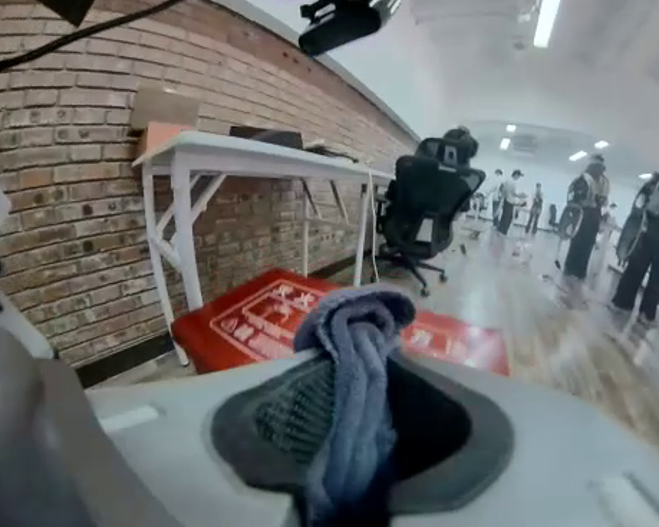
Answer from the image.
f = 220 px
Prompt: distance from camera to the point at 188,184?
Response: 36.7 cm.

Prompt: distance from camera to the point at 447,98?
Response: 274.5 cm.

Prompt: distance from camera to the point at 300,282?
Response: 33.9 cm.

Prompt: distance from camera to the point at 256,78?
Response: 81.9 cm.

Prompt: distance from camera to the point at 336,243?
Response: 171.1 cm.

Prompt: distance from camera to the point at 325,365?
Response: 9.4 cm.

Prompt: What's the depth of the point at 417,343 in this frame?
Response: 21.5 cm.

